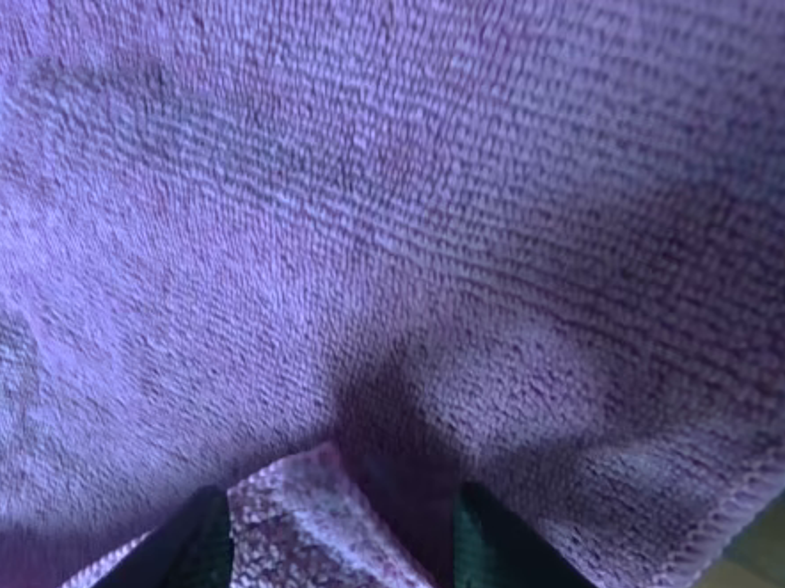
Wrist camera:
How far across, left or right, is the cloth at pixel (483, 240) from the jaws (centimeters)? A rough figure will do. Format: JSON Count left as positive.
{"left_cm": -2}

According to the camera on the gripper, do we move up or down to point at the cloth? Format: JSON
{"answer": "up"}

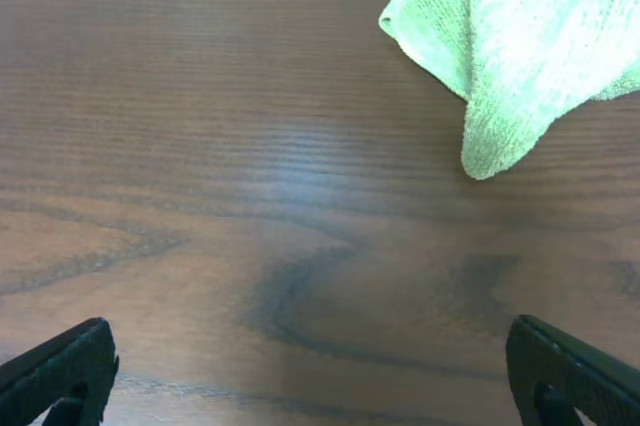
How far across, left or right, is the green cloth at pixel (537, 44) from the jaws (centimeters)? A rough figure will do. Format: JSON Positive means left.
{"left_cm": -11}

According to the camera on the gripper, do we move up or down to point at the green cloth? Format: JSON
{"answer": "up"}

